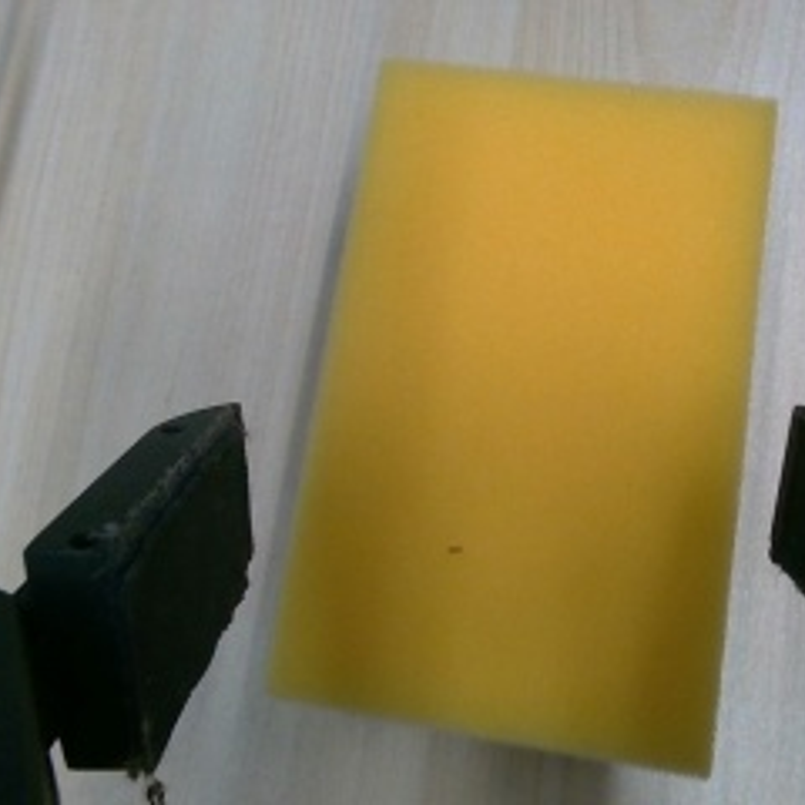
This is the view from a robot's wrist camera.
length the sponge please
10.8 centimetres.

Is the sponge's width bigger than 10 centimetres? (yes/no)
No.

